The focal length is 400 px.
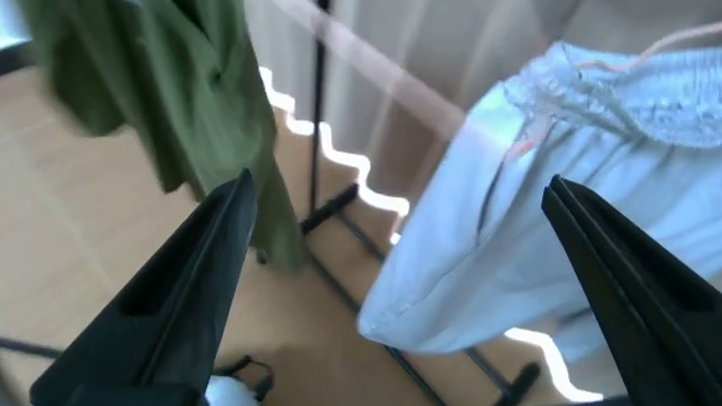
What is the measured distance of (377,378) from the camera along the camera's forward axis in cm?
105.4

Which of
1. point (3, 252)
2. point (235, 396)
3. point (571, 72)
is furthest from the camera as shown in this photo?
point (3, 252)

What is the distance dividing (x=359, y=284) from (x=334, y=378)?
25.8cm

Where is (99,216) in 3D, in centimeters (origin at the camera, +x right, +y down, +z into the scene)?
(-74.9, 3.9, 116.4)

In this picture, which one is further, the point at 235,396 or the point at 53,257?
the point at 53,257

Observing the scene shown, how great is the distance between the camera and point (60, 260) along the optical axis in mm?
1088

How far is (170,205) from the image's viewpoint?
1.21 metres

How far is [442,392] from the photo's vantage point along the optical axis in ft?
3.42

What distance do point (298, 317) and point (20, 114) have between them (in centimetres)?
111.6

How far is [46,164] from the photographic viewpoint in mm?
1228

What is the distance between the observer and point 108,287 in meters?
1.07

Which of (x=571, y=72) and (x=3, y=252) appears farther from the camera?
(x=3, y=252)

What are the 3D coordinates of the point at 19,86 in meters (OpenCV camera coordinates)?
(-1.141, -0.390, 1.360)

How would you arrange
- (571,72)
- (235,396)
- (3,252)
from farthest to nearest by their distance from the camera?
(3,252), (235,396), (571,72)

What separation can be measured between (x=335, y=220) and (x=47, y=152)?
91.2 centimetres

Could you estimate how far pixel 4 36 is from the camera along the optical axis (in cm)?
136.0

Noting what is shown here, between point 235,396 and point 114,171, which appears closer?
point 235,396

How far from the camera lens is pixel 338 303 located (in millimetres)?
1136

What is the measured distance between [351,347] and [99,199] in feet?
2.79

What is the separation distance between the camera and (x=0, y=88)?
134.5 centimetres

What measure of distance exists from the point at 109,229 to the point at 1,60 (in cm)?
77.2

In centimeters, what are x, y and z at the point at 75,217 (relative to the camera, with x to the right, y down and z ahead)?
(-81.2, 4.3, 115.2)

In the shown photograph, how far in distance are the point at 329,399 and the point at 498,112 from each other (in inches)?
36.81
